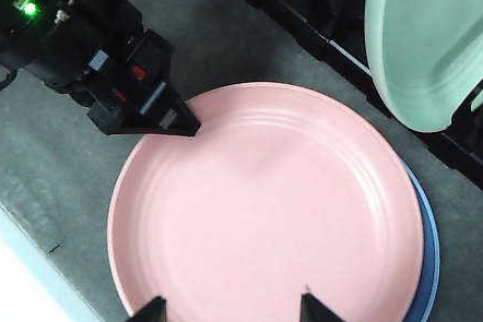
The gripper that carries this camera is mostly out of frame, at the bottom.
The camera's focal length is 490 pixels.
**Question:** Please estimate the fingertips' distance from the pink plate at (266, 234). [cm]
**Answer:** 21.7 cm

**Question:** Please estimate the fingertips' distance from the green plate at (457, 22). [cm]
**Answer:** 30.6 cm

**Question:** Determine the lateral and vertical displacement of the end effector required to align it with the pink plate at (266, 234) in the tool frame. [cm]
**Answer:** 2.4 cm right, then 7.7 cm down

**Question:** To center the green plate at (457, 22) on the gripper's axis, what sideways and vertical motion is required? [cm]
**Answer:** 15.6 cm right, then 5.9 cm up

